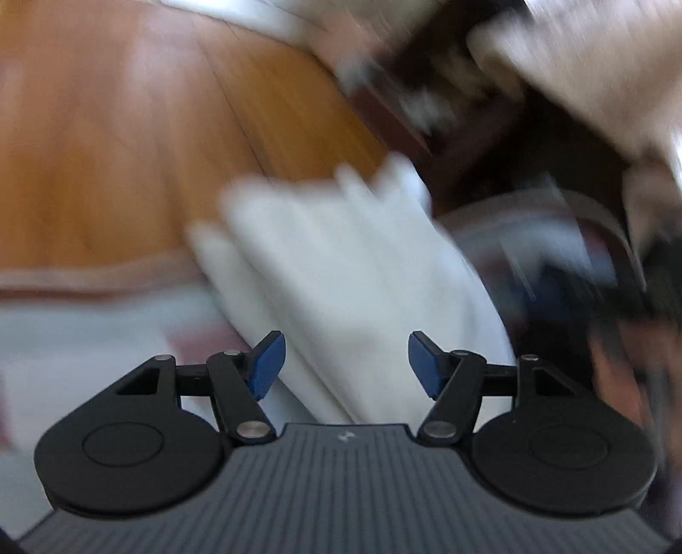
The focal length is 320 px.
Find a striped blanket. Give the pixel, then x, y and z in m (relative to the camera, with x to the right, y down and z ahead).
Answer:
[85,333], at (-0.172, 0.038, 0.157)

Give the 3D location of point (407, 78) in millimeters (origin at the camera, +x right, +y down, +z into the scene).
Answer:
(176, -558, 769)

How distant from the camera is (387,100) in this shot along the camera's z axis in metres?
0.712

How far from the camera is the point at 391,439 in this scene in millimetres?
59

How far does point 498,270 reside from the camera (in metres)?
0.472

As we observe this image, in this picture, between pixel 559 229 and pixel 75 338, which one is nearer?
pixel 75 338

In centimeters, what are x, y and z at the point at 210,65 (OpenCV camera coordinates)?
(-22.9, -35.6, 41.9)

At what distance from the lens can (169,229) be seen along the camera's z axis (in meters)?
0.238

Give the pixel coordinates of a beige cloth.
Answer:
(597, 64)

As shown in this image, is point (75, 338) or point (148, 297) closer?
point (75, 338)

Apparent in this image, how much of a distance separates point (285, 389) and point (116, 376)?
126mm

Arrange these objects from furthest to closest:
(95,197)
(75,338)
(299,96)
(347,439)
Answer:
(299,96)
(95,197)
(75,338)
(347,439)

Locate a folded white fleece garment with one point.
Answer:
(350, 264)

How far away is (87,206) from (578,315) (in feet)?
1.693

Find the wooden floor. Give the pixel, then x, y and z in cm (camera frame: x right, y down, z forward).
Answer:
[107,149], at (-22.8, -12.0, 22.4)

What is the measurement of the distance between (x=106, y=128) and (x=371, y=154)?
0.501 meters

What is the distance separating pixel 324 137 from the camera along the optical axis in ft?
1.725

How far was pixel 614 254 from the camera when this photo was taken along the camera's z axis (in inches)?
13.39

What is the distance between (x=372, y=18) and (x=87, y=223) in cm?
110.5

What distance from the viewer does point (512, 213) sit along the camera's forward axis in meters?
0.450

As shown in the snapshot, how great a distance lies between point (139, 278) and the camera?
7.94 inches
